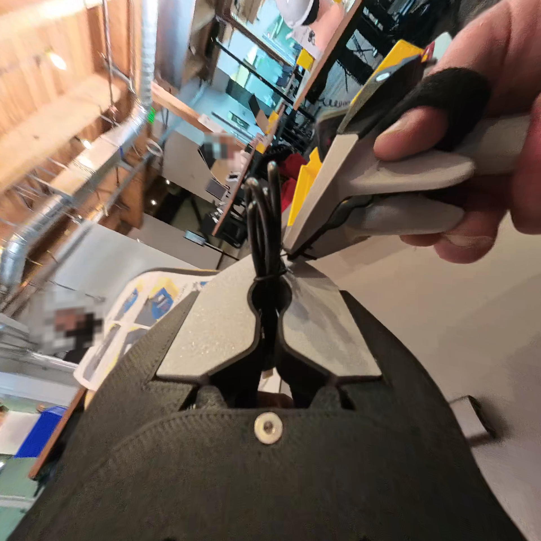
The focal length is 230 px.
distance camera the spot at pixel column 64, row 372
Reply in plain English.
In this image, the depth of the spot at pixel column 64, row 372 is roughly 3.5 m.
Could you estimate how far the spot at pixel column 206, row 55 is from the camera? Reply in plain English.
In this image, the depth of the spot at pixel column 206, row 55 is roughly 3.2 m.
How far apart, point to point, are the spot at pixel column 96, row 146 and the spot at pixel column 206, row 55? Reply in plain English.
Taking depth into account, the spot at pixel column 96, row 146 and the spot at pixel column 206, row 55 are 2.1 m apart.
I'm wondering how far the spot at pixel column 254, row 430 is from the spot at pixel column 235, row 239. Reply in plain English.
As the crow flies, the spot at pixel column 235, row 239 to the spot at pixel column 254, row 430 is 3.2 m.
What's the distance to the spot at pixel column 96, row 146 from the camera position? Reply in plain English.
Measured from the camera, the spot at pixel column 96, row 146 is 3.4 m away.
